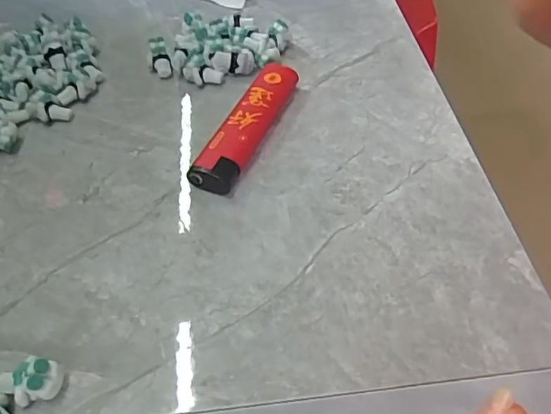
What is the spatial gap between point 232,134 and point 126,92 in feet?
0.233

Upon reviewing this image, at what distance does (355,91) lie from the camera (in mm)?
249

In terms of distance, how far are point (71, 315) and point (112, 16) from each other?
0.619 feet

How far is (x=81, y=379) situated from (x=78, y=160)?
98mm

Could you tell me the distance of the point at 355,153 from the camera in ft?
0.731

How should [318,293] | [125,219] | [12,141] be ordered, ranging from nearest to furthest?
[318,293] < [125,219] < [12,141]

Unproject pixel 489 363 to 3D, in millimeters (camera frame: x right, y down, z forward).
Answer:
(68, 50, 163)

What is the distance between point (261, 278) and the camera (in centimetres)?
18.4

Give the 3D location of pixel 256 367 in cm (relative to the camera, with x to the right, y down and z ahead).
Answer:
(-0.6, 5.1, 16.3)

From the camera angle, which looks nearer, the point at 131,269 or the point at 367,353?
the point at 367,353

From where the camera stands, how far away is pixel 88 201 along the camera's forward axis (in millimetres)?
207

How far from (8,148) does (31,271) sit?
0.068m

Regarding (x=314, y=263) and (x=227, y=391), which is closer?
(x=227, y=391)

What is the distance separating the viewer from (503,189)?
1639mm

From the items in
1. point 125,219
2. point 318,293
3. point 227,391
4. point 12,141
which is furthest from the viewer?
point 12,141

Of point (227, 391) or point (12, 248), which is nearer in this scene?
point (227, 391)

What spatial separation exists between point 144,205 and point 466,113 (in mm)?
1462

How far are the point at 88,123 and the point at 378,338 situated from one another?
16.1 centimetres

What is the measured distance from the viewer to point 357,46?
27.4cm

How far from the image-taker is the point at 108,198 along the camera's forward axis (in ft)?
0.684

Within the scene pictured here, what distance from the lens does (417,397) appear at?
15.6 cm

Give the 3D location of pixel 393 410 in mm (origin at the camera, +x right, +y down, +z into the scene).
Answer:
(36, 61, 154)

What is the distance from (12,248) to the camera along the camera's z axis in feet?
0.635
